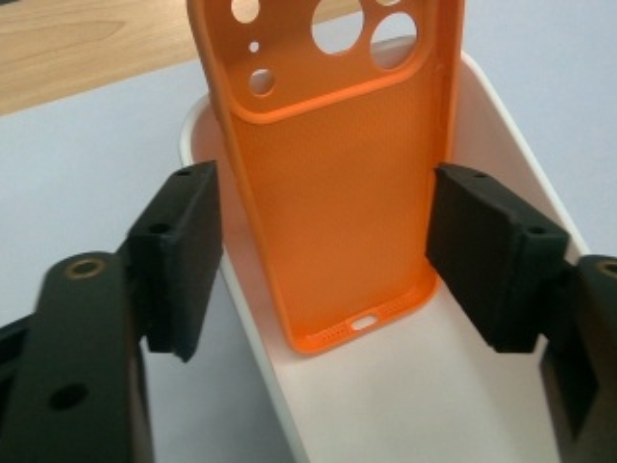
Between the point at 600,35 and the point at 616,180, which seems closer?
the point at 616,180

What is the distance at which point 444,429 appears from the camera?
0.185 m

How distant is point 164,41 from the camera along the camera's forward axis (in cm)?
25.5

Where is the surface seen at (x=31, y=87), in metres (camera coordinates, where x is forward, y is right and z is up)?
(0.237, -0.160, 0.083)

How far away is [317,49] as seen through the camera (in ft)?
0.389

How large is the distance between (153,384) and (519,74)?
0.861ft

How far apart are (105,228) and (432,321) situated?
0.162m

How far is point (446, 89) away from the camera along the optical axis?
0.135 metres

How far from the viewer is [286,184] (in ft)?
0.449

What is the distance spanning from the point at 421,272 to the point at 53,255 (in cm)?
17.0

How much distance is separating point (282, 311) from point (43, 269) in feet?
0.380

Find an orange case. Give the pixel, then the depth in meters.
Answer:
(338, 163), 0.139 meters

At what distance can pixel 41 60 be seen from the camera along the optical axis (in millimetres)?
243

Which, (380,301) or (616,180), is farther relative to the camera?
(616,180)

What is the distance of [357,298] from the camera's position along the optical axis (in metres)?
0.185

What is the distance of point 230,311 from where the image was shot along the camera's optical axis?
0.633 feet

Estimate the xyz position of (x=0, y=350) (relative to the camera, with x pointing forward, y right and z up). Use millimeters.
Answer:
(69, -52, -20)
